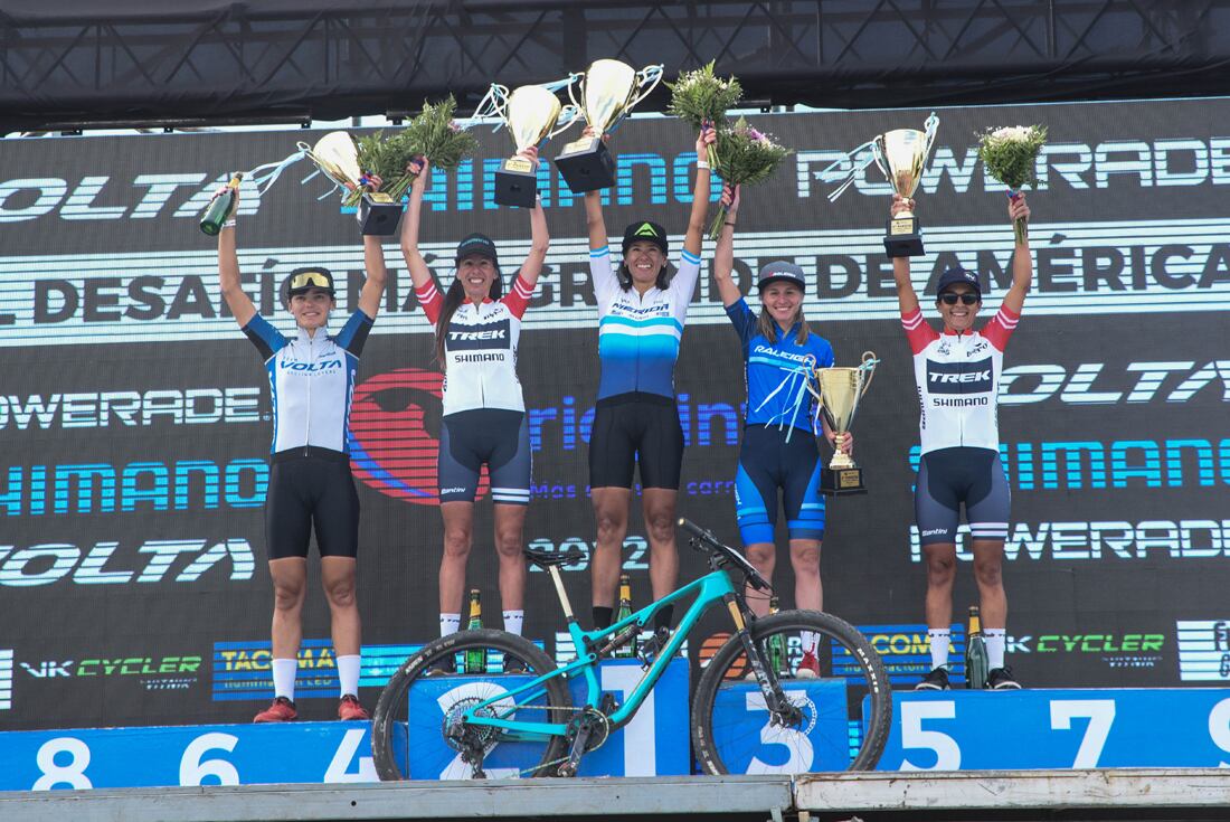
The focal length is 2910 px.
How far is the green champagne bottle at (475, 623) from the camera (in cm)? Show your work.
Edge pixels: (475, 588), (474, 674)
Actual span ≈ 28.6 cm
Span in the image = sqrt((475 - 474)^2 + (674 - 588)^2) = 86 px
Distance = focal length * actual span / span in the image = 2910 * 28.6 / 86 = 967.7 cm
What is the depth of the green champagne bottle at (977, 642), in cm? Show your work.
Edge pixels: (976, 606), (976, 689)
Actual span ≈ 31.3 cm
Span in the image = 689 - 606 = 83 px
Distance = focal length * actual span / span in the image = 2910 * 31.3 / 83 = 1097.4 cm
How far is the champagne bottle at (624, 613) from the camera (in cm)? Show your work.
Edge pixels: (622, 574), (630, 655)
Actual span ≈ 28.7 cm
Span in the image = sqrt((630 - 622)^2 + (655 - 574)^2) = 81 px
Distance = focal length * actual span / span in the image = 2910 * 28.7 / 81 = 1031.1 cm
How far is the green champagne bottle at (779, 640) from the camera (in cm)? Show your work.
Edge pixels: (776, 593), (778, 675)
Actual span ≈ 26.8 cm
Span in the image = sqrt((778 - 776)^2 + (675 - 593)^2) = 82 px
Distance = focal length * actual span / span in the image = 2910 * 26.8 / 82 = 951.1 cm
